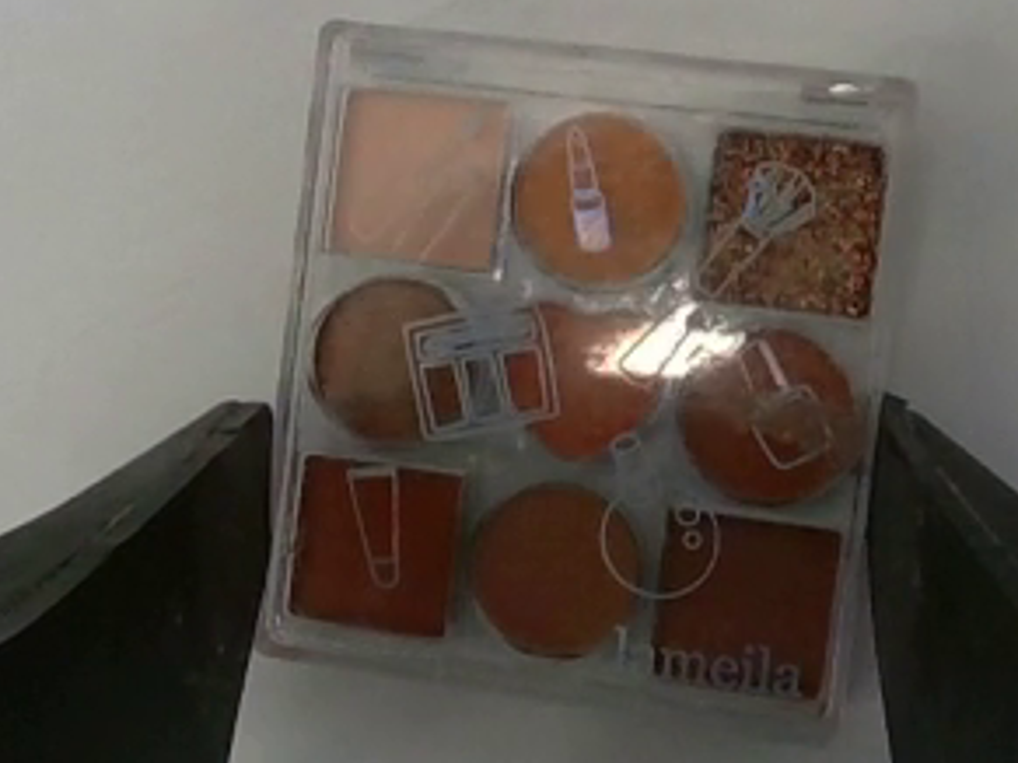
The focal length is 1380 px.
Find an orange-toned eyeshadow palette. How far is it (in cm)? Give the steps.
Location: (585, 369)
Edges: (548, 691), (623, 55)
Size in pixels = sqrt((623 - 548)^2 + (691 - 55)^2) = 640 px
Physical size: about 7.0 cm
Depth = focal length * physical size / size in pixels = 1380 * 7.0 / 640 = 15.1 cm
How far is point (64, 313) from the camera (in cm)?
16.8
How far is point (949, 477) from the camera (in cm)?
12.1
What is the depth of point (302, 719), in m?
0.162
